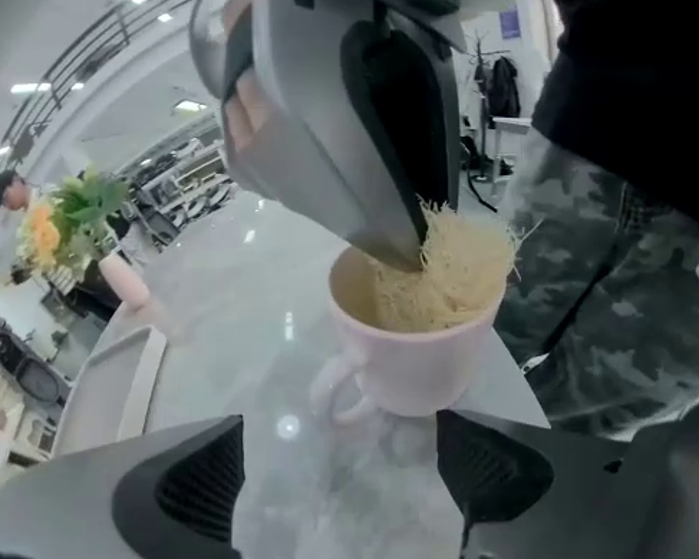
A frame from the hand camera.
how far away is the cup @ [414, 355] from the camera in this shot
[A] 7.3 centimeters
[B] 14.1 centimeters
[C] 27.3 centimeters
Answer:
[A] 7.3 centimeters
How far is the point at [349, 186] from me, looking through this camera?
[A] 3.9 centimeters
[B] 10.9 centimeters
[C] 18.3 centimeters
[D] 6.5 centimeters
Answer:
[D] 6.5 centimeters
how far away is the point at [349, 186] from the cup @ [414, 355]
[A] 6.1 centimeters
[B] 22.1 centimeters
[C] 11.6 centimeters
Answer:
[A] 6.1 centimeters
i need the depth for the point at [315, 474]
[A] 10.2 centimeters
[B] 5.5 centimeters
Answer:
[A] 10.2 centimeters
